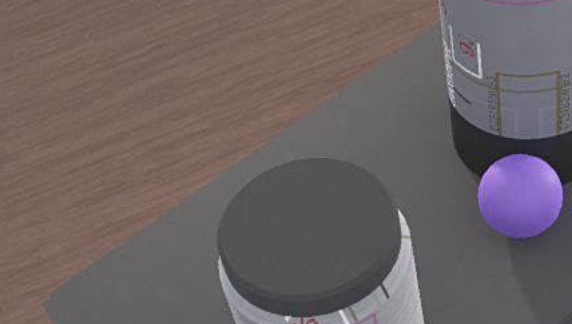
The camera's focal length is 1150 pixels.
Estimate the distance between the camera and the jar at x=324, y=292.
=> Roughly 46 cm
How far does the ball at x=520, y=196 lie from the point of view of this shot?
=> Roughly 56 cm
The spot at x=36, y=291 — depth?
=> Roughly 238 cm
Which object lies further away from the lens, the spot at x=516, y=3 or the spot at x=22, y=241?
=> The spot at x=22, y=241
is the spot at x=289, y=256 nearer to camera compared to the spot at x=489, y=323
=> Yes
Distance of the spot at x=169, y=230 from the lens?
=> Roughly 64 cm
